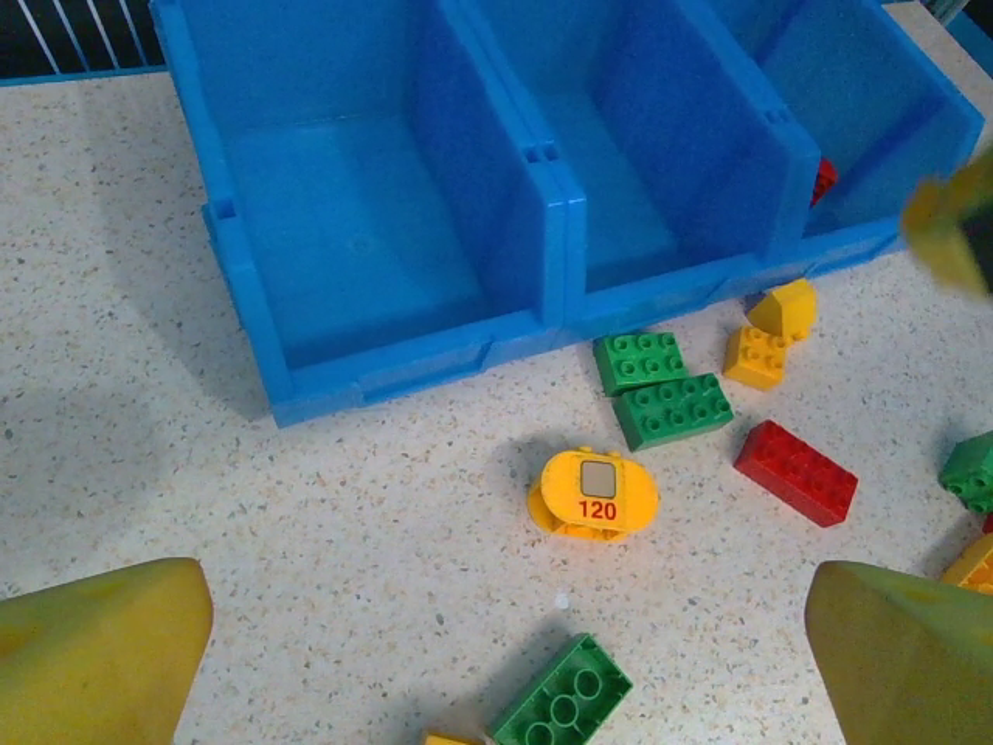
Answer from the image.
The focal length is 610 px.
Quick one: is the green brick at [677, 410] under 2 centimetres wide? Yes or no?
Answer:
No
how long is the thing, the green brick at [677, 410]
Answer:
I'd say 6.4 centimetres.
the yellow brick at [756, 356], width
Answer:
Looks like 3.7 centimetres.
Judging from the image, how far is the yellow brick at [756, 356] from the green brick at [677, 410]?
Answer:
About 7.4 centimetres.
Camera distance of the green lego at [967, 474]?
Answer:
37.1 centimetres, roughly.
